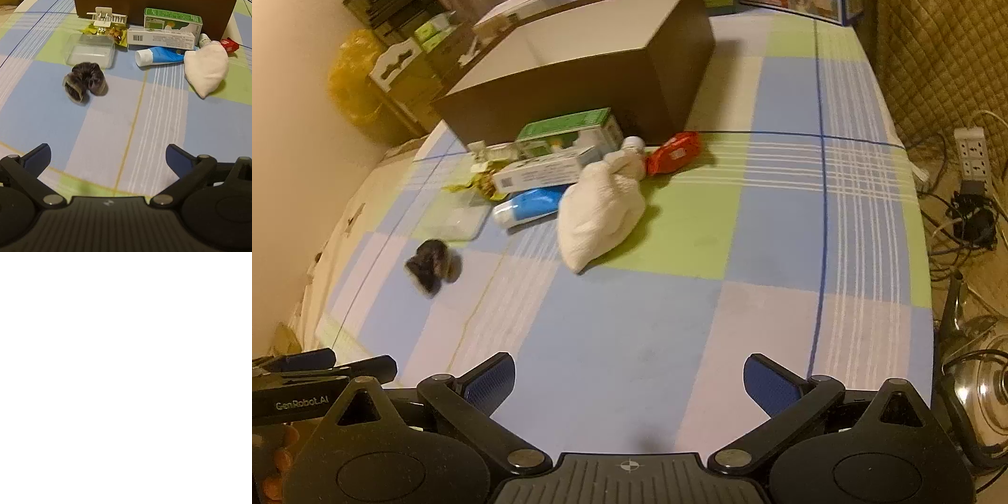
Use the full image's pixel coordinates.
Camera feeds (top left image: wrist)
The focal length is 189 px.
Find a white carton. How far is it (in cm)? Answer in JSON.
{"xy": [160, 38], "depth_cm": 31.0}
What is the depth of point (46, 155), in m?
0.124
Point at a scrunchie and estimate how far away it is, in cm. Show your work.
Location: (85, 84)
Edges: (65, 89), (103, 74)
Apparent span = sqrt((103 - 65)**2 + (89 - 74)**2) = 41 px
Physical span ~ 6.4 cm
Distance = focal length * physical span / apparent span = 189 * 6.4 / 41 = 29.5 cm
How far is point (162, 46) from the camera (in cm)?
31.8
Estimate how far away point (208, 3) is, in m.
0.284
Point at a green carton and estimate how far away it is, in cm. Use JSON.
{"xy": [173, 22], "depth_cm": 30.2}
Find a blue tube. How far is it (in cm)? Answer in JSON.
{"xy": [160, 56], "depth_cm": 30.9}
